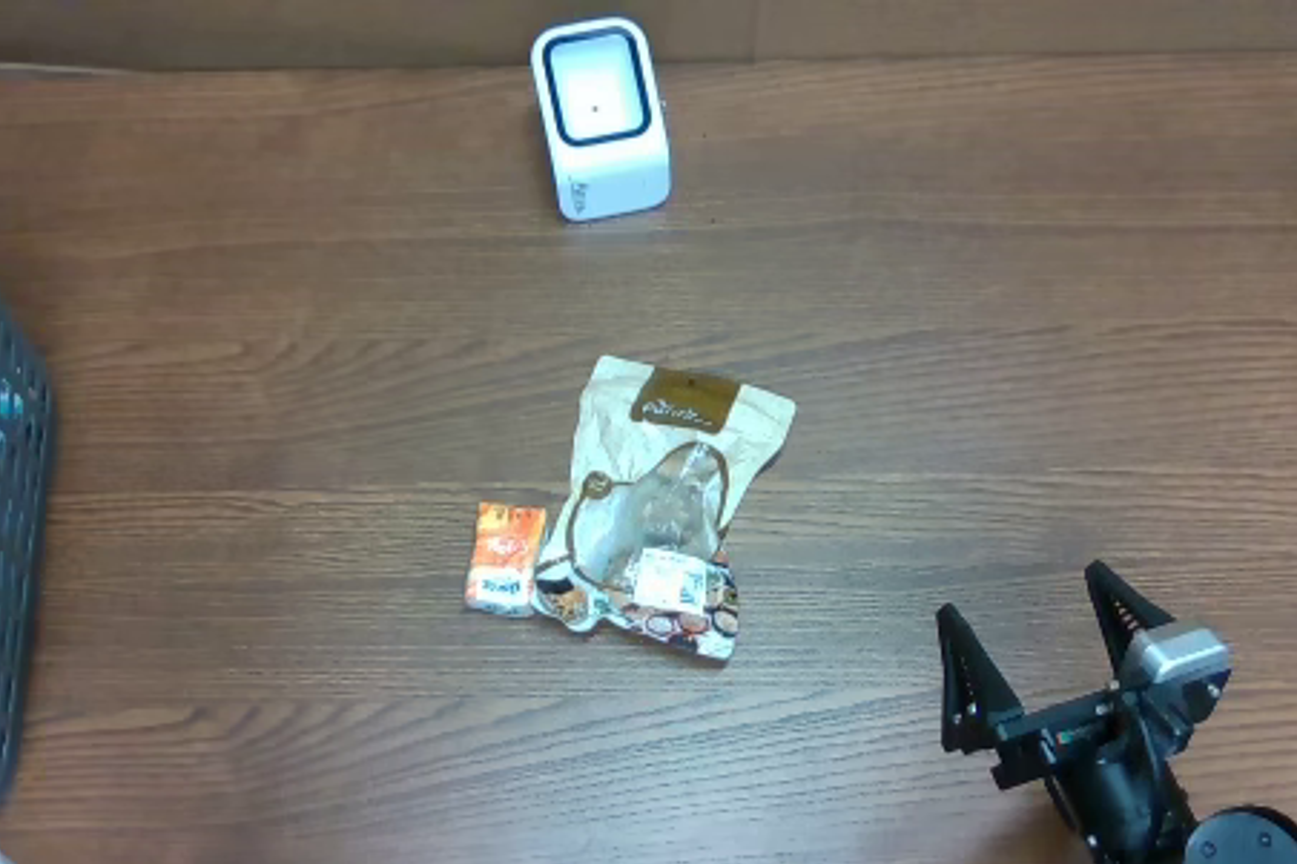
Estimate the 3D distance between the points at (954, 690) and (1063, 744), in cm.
7.3
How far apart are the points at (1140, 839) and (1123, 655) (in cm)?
12.5
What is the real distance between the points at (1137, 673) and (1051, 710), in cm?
9.7
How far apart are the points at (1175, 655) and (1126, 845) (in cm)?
10.9
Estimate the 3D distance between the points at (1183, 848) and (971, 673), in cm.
14.2
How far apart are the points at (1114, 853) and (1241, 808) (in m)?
0.096
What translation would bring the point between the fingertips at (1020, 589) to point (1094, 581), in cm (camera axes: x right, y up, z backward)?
4.7, 0.4, -1.2
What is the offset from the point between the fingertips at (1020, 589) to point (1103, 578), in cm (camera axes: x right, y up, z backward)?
4.9, 0.6, -0.3
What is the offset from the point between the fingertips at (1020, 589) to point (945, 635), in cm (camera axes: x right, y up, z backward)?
-4.5, -2.5, 1.2
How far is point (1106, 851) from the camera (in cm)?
68.1
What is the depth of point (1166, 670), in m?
0.721
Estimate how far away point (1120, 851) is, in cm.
68.2
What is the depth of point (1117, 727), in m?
0.683
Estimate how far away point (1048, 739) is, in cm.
67.3
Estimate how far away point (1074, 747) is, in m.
0.675
